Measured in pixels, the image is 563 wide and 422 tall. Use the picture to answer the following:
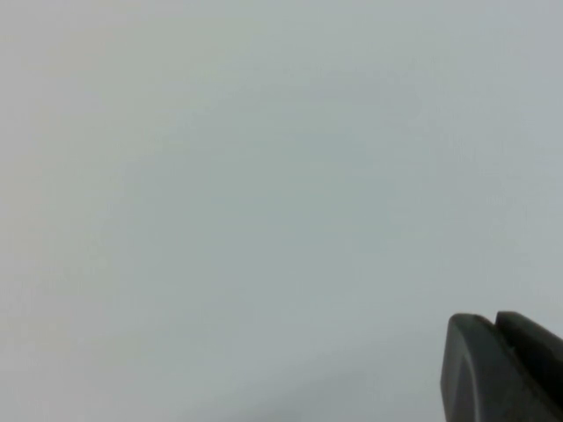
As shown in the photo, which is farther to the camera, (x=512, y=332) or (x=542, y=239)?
(x=542, y=239)

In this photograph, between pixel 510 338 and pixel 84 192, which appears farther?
pixel 84 192

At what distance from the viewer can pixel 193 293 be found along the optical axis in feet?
0.923

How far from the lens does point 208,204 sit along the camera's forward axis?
0.287 meters

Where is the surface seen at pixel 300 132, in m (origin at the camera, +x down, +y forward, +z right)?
(-0.047, 0.291, 0.012)

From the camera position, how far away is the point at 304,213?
286 mm

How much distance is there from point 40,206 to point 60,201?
1.1 centimetres

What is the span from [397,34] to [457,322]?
22.9 centimetres

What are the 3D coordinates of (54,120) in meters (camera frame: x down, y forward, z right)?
(-0.054, 0.294, -0.123)

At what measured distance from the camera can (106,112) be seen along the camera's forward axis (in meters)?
0.294

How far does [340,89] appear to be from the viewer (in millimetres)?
294

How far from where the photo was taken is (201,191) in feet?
0.945

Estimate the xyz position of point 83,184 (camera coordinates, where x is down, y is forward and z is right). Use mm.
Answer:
(-19, 289, -106)

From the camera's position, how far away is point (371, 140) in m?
0.290

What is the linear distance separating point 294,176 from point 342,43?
0.080 m

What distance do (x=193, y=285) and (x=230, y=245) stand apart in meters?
0.029

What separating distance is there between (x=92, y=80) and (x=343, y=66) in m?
0.139

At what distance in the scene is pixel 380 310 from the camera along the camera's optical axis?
11.01 inches

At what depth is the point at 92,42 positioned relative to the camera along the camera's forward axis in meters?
0.299

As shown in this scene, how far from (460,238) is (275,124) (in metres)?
0.117

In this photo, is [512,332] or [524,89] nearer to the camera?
[512,332]
